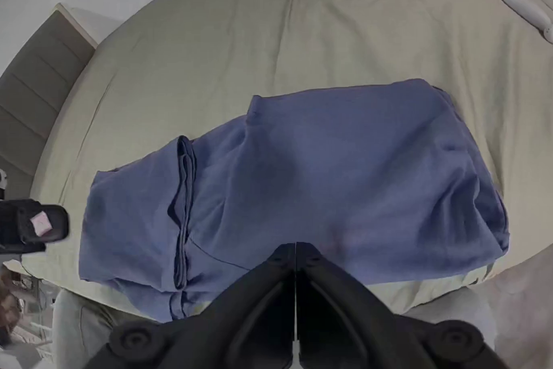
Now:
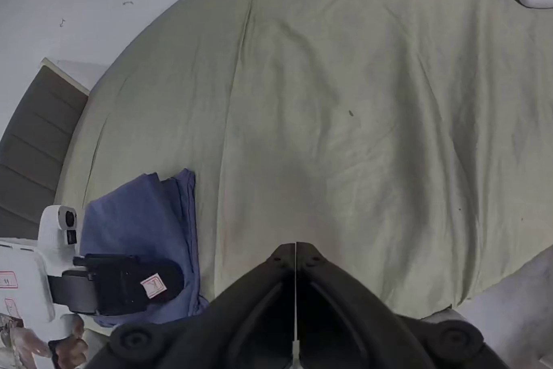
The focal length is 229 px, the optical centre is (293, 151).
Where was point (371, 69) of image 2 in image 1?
[418, 61]
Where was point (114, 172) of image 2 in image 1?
[122, 121]
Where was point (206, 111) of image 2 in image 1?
[244, 70]
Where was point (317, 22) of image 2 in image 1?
[366, 11]
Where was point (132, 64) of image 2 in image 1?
[152, 21]
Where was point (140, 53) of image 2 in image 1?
[162, 12]
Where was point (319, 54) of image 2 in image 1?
[369, 38]
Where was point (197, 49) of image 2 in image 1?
[234, 13]
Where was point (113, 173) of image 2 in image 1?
[120, 122]
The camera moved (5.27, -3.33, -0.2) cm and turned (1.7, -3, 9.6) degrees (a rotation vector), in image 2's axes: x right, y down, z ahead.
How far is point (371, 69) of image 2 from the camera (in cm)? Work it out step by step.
In image 1: (418, 61)
Lens distortion: too large to triangulate
Depth ≈ 21.9 cm
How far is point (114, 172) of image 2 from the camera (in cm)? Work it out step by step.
In image 1: (122, 121)
Lens distortion: too large to triangulate
Depth ≈ 35.6 cm
